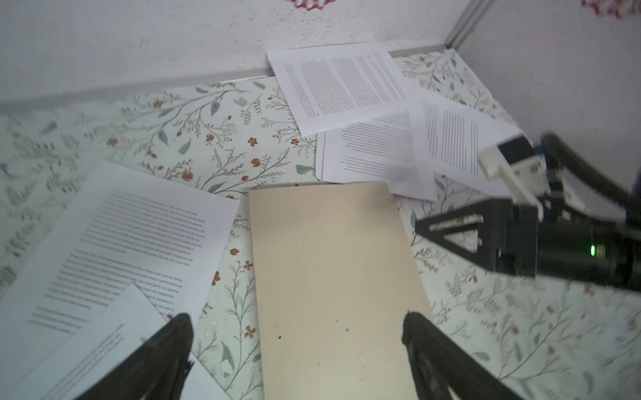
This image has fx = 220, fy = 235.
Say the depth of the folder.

Roughly 31.6 centimetres.

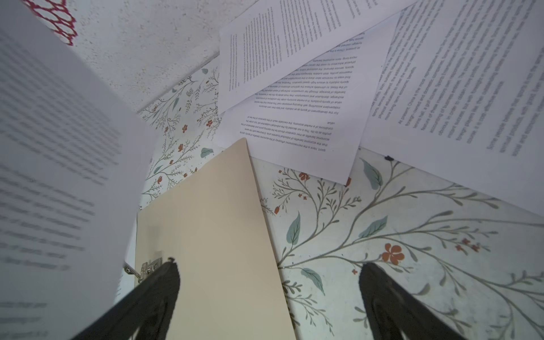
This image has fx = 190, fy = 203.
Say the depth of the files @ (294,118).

Roughly 25.2 centimetres.

